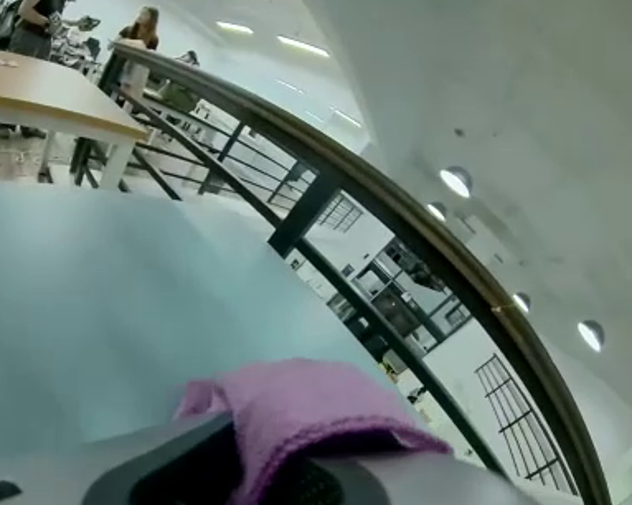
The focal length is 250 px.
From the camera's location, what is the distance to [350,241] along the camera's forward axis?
709.1 cm

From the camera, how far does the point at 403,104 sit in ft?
11.985

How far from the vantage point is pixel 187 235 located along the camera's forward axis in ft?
1.066

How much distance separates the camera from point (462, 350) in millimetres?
6040

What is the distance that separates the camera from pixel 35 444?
0.049m

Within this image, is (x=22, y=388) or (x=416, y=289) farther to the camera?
(x=416, y=289)

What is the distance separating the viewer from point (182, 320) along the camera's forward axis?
202mm

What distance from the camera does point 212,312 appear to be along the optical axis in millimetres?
241

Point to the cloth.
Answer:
(306, 410)

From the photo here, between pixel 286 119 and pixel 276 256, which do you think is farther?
pixel 286 119

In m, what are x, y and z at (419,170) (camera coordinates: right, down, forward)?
(2.178, -1.686, 5.268)

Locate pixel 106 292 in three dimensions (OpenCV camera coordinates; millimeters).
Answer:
(-173, 30, 158)

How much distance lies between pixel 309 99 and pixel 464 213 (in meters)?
3.946

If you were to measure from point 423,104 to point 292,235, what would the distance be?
4136mm

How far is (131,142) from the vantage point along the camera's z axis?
0.631m

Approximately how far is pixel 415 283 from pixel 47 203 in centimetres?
753.5

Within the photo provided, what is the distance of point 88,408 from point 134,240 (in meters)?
0.199

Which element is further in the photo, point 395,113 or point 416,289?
point 416,289
